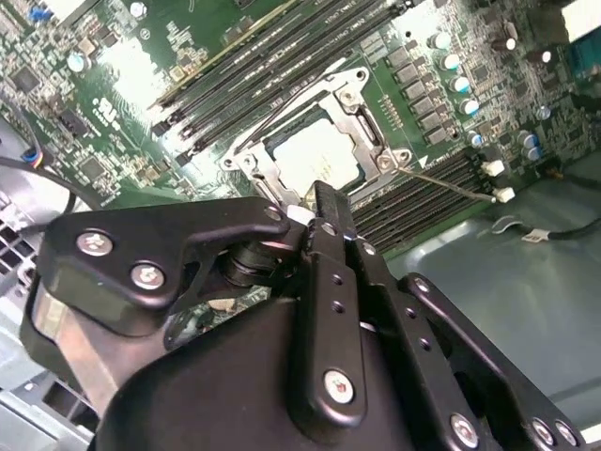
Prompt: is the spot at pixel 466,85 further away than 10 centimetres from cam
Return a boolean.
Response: True

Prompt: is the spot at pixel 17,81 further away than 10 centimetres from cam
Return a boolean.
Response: True

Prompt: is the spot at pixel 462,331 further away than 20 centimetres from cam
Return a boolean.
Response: False

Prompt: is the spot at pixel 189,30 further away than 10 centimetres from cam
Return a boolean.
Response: True

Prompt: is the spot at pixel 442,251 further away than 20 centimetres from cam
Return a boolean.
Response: True

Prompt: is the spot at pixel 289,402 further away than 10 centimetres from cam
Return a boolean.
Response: False

